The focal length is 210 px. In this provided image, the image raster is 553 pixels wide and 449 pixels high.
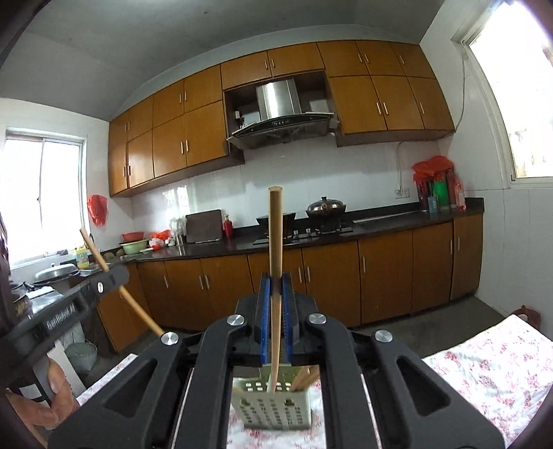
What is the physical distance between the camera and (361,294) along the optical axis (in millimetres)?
1351

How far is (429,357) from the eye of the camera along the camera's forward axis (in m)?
0.332

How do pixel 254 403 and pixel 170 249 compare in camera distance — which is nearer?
pixel 254 403

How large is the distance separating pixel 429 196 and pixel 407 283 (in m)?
0.846

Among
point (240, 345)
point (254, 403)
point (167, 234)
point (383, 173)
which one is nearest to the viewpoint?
point (240, 345)

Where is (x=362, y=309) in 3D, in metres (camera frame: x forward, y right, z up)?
(1.361, 0.624, -0.617)

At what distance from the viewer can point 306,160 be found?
6.190 feet

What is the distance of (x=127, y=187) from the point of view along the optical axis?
6.078ft

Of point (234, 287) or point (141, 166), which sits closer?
point (234, 287)

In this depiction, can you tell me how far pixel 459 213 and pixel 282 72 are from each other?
1821 millimetres

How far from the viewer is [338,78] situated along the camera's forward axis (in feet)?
4.603

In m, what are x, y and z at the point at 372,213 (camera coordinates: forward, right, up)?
(1.803, 0.871, 0.095)

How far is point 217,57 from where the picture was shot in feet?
5.300

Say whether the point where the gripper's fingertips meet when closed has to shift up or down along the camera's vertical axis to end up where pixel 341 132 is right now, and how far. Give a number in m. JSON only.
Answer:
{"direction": "up", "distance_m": 0.746}

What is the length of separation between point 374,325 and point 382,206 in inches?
41.54

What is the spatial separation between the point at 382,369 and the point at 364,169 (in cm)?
199.0

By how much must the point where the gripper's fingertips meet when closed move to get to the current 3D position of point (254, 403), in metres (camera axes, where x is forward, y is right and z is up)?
(0.113, -0.034, -0.240)

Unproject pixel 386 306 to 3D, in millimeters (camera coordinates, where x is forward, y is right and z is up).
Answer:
(1326, 808, -597)

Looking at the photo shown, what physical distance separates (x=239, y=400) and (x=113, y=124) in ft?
9.585

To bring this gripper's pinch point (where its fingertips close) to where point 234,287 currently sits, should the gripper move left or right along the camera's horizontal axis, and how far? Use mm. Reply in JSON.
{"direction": "left", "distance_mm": 304}

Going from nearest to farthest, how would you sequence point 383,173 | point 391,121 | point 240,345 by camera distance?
point 240,345 < point 391,121 < point 383,173

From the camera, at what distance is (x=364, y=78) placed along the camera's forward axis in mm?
1361

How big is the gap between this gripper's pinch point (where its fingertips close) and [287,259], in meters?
1.302

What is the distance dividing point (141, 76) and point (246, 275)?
2429 mm

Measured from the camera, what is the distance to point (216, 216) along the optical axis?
2.030 meters

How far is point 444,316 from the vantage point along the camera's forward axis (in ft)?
3.764

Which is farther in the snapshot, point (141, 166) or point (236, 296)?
point (141, 166)
